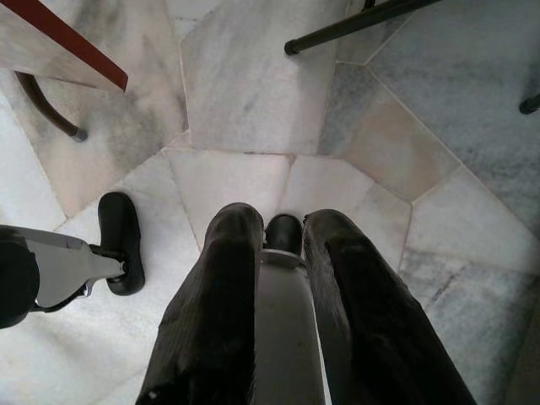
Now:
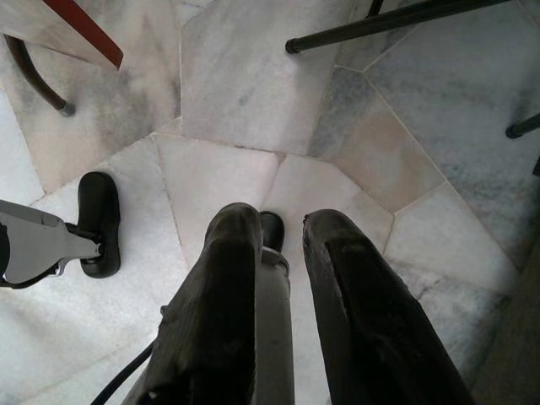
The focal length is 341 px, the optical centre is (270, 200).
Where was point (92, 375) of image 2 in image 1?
[128, 390]
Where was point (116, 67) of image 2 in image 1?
[122, 89]
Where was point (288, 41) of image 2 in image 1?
[286, 43]
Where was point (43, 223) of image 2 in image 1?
[68, 246]
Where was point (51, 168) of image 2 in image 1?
[70, 193]
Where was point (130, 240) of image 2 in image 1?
[152, 255]
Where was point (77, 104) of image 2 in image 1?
[88, 128]
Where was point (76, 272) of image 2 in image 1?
[103, 292]
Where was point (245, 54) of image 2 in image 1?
[246, 61]
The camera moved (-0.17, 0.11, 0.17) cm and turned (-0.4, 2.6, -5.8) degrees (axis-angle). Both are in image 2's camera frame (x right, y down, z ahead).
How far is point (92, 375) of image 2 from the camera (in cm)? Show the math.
In image 1: (128, 390)
Lens distortion: small
With the camera's turn undone = (128, 390) rotated by (0.4, -2.6, 5.8) degrees = (91, 375)
Parallax in x = 91 − 92 = -1 px, too small to triangulate
Depth ≈ 66.2 cm
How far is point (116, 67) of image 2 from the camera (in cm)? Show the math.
In image 1: (122, 89)
Lens distortion: small
With the camera's turn undone = (122, 89) rotated by (0.4, -2.6, 5.8) degrees = (115, 69)
Parallax in y = 69 − 67 = 2 px, too small to triangulate
Depth ≈ 35.4 cm
